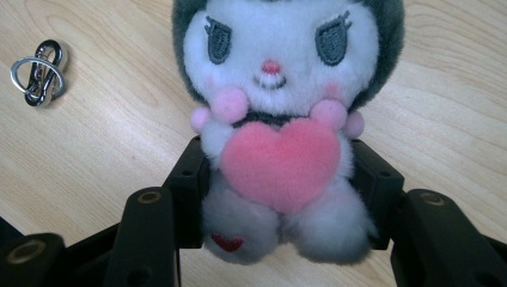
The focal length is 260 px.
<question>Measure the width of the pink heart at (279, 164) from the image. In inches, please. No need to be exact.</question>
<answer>1 inch</answer>
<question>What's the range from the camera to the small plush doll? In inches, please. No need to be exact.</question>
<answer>2 inches</answer>
